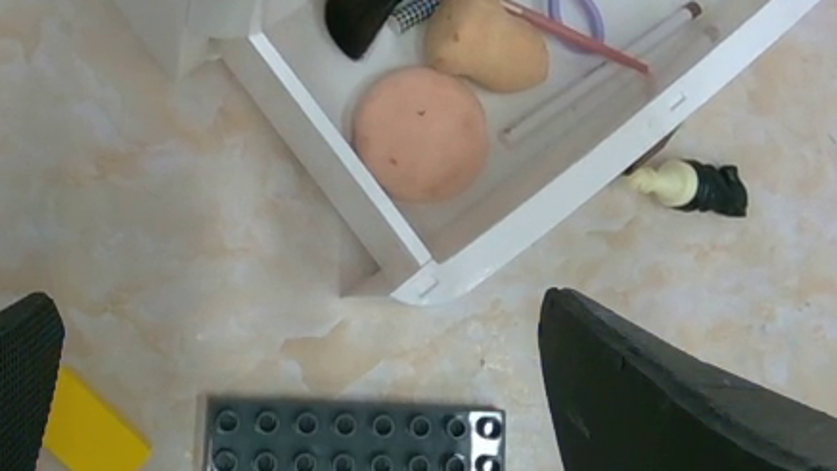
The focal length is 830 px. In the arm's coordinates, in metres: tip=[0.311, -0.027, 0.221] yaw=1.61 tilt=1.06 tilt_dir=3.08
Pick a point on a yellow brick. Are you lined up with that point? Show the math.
Yellow brick: pixel (90, 441)
Where the gripper would land if it went straight down: (213, 336)
Offset right in the picture: about -0.047 m
Offset up in the picture: about -0.039 m
Picture right, in the arm's axes = (cos(yaw), sin(yaw)) = (cos(1.61), sin(1.61)) = (-0.039, 0.999)
Picture up, in the arm's axes = (-sin(yaw), cos(yaw)) = (-0.999, -0.039)
Move = offset right * picture right + offset up * picture up = -0.047 * (-0.039, 0.999) + (-0.039) * (-0.999, -0.039) = (0.041, -0.045) m
Target = tip + move = (0.311, -0.027) + (0.041, -0.045) = (0.352, -0.072) m
Distance to move = sqrt(0.041^2 + (-0.045)^2) = 0.061 m
Lined up (within 0.02 m)? 0.061 >= 0.02, so no
